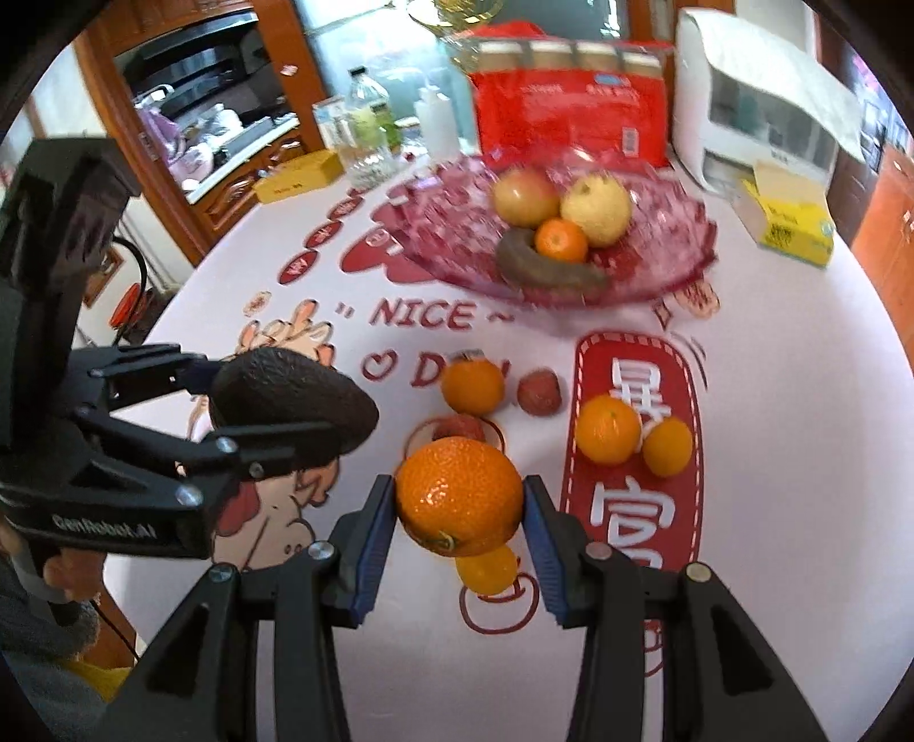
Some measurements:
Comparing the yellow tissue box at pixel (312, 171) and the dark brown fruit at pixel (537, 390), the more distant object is the yellow tissue box.
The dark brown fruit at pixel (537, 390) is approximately three centimetres in width.
